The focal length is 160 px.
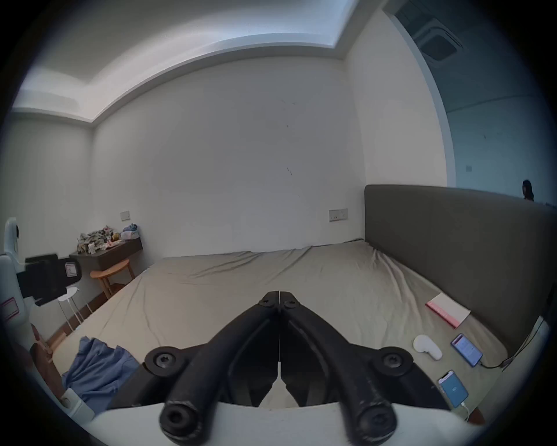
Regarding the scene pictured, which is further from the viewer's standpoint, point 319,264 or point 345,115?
point 345,115

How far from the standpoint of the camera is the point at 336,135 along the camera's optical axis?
1.24 m

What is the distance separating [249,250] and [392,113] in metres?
1.55

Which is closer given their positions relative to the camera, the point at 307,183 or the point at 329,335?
the point at 329,335

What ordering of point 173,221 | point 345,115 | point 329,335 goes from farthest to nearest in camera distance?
point 173,221, point 345,115, point 329,335

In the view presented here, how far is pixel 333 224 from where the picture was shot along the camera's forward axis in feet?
4.60

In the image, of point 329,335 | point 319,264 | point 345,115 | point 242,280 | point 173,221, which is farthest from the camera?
point 173,221

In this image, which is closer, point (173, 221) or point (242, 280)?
point (242, 280)

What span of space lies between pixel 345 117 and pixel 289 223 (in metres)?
1.09

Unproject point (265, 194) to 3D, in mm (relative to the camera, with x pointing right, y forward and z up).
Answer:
(-104, 1331, 236)

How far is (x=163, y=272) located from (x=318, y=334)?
1442mm

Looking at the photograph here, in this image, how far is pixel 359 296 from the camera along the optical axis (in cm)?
69.2

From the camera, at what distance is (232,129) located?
47.44 inches

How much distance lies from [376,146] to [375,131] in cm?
12.5

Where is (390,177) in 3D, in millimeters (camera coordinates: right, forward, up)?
(802, 979, 325)

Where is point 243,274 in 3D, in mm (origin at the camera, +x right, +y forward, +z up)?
(-231, 1047, -339)

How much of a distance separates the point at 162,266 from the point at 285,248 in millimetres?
1132

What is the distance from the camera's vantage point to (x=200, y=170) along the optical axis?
126.7 centimetres

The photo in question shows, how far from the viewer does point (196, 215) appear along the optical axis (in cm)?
134.6

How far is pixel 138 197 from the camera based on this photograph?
127.7 centimetres

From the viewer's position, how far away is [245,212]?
1.35m

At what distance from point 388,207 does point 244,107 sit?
4.525ft

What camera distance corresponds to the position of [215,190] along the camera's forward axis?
1.31 metres
